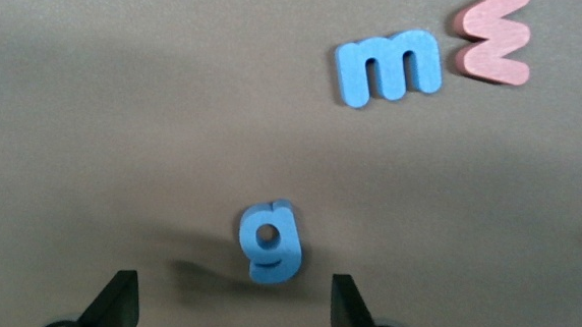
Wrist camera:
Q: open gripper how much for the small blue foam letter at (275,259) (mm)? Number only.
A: 23
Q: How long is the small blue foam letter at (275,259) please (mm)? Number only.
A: 34
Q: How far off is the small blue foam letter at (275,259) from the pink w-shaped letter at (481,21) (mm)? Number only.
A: 118
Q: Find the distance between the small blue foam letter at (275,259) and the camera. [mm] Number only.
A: 161
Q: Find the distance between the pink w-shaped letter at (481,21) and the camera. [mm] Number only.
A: 140
